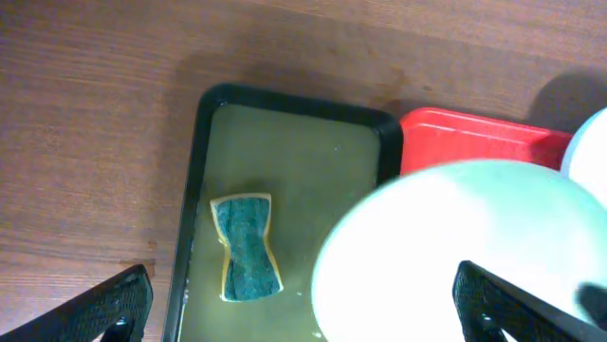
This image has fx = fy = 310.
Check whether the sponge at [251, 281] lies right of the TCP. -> nope
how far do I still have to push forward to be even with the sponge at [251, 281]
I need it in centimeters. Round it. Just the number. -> 13
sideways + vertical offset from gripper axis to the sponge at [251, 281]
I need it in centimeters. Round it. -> 5 to the left / 14 down
